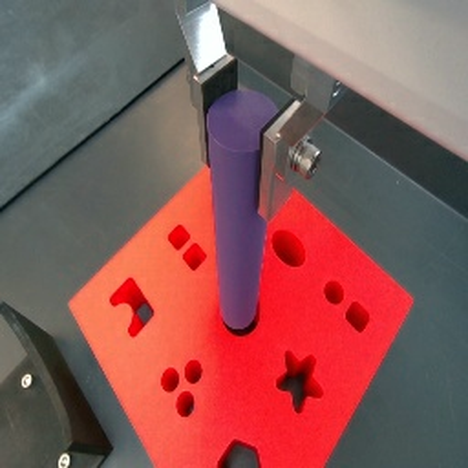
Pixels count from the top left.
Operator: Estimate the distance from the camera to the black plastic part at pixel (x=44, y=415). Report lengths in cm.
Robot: 27.4
